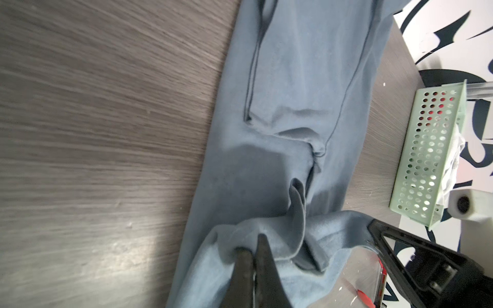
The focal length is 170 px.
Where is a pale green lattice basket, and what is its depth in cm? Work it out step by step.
Pixel: (424, 149)
Edges: (415, 221), (448, 84)
Apparent size = sqrt((448 - 415)^2 + (221 - 84)^2) = 141 px
True size: about 31.8 cm
Depth = focal length * true size / apparent size = 170 * 31.8 / 141 = 38.3 cm
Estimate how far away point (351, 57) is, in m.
0.211
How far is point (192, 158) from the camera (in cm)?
12.9
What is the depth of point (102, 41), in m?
0.092
